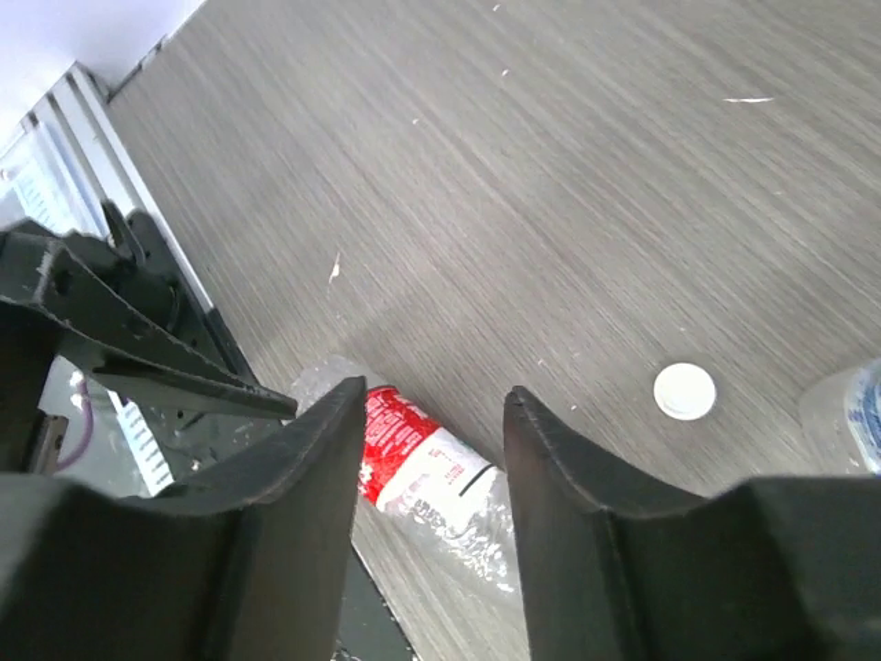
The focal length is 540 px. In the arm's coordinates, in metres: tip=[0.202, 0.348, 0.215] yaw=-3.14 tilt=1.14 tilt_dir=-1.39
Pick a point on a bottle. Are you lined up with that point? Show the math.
Bottle: pixel (423, 478)
Spot straight below the gripper: (550, 429)
Gap right in the image: about -0.059 m
Gap up in the image: about -0.029 m
Image right, in the arm's axes = (cos(yaw), sin(yaw)) = (cos(-3.14), sin(-3.14)) = (-1.000, -0.002)
Image up, in the arm's axes = (-sin(yaw), cos(yaw)) = (0.002, -1.000)
Move = gap right * image right + gap up * image up = -0.059 * (-1.000, -0.002) + (-0.029) * (0.002, -1.000) = (0.059, 0.029) m
Goal = tip + move = (0.202, 0.348) + (0.059, 0.029) = (0.261, 0.377) m
Length of the move = sqrt(0.059^2 + 0.029^2) = 0.066 m
Lined up (within 0.02 m)? 0.066 >= 0.02, so no
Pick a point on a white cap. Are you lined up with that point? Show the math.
White cap: pixel (683, 384)
Spot straight below the gripper: (550, 429)
Gap right in the image: about 0.076 m
Gap up in the image: about 0.022 m
Image right, in the arm's axes = (cos(yaw), sin(yaw)) = (cos(-3.14), sin(-3.14)) = (-1.000, -0.002)
Image up, in the arm's axes = (-sin(yaw), cos(yaw)) = (0.002, -1.000)
Move = gap right * image right + gap up * image up = 0.076 * (-1.000, -0.002) + 0.022 * (0.002, -1.000) = (-0.076, -0.022) m
Goal = tip + move = (0.202, 0.348) + (-0.076, -0.022) = (0.126, 0.326) m
Length of the move = sqrt((-0.076)^2 + (-0.022)^2) = 0.079 m
Lined up (within 0.02 m)? 0.079 >= 0.02, so no
